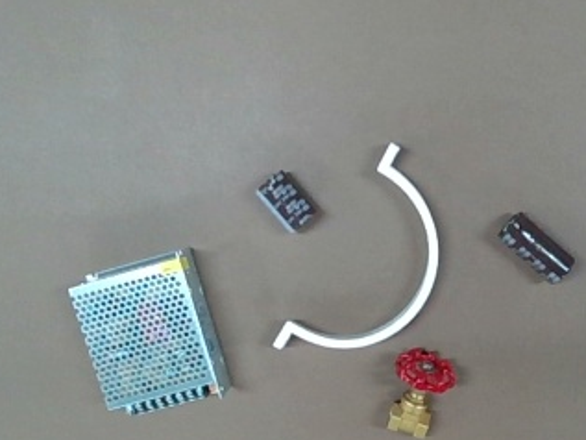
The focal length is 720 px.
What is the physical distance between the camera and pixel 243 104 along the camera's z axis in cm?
62.6

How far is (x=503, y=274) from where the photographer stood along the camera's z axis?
1.971 ft

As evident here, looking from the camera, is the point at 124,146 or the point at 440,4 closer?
the point at 440,4

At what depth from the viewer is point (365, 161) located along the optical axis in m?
0.61

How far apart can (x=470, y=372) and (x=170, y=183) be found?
0.31 m

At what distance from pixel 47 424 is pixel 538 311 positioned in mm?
457

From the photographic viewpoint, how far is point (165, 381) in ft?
2.05

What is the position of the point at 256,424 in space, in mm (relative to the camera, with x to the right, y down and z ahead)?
(-33, 185, 645)

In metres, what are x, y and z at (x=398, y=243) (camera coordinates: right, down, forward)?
(0.092, 0.020, 0.613)

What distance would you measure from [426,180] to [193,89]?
21.3 cm

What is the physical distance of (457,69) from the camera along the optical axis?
596 mm

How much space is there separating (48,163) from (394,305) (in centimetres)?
32.6

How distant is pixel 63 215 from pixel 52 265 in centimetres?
4.6

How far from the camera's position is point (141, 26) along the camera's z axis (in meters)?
0.64

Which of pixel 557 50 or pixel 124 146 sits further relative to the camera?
pixel 124 146

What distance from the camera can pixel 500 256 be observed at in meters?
0.60

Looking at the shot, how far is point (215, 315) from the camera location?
25.31 inches

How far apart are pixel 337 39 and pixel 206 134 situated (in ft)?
0.45

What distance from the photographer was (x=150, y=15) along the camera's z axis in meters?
0.63

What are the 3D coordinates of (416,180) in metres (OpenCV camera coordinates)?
(0.106, -0.034, 0.607)
